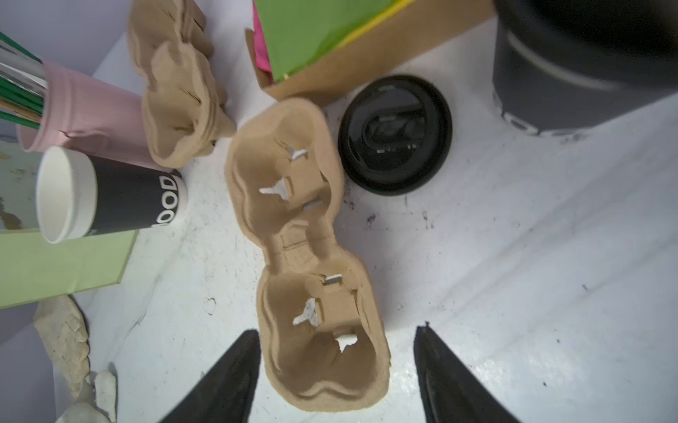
Q: With y measured upward from the image's bottom edge, is the y of the brown pulp cup carrier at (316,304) less than the y of the black lid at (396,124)?
A: Yes
Q: If you scatter-plot the objects' pixel coordinates on matplotlib's default y-up axes without inverting them, which of the brown pulp cup carrier or the black lid is plotted higher?
A: The brown pulp cup carrier
